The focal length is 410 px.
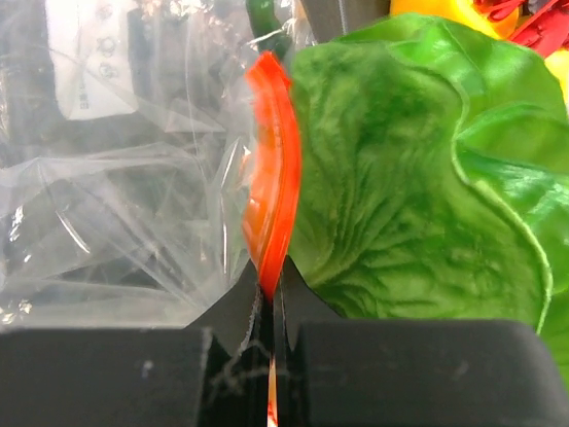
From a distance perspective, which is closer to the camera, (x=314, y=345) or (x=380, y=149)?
(x=314, y=345)

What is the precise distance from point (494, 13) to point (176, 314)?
0.304 m

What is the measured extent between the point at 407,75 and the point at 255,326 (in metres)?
0.072

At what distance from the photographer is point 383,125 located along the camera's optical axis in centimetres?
10.8

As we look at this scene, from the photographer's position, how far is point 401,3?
12.06 inches

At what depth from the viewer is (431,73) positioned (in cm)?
10.1

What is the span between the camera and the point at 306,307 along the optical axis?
9.3 centimetres

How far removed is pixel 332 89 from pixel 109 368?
0.099 m

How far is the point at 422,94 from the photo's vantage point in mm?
101

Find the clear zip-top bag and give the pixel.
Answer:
(105, 200)

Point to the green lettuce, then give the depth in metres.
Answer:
[414,200], 0.105 metres

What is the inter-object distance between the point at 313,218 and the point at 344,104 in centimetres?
3.4

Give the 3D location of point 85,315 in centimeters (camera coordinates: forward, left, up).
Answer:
(19.4, 9.7, -4.9)

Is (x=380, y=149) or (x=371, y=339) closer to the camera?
(x=371, y=339)

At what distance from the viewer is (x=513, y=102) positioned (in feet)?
0.345

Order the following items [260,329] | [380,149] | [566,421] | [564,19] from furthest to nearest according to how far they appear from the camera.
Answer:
[564,19] > [380,149] > [260,329] > [566,421]

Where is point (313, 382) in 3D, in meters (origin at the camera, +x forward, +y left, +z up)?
(0.032, -0.002, -0.014)

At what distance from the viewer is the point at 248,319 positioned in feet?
0.279

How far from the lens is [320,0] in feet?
0.887
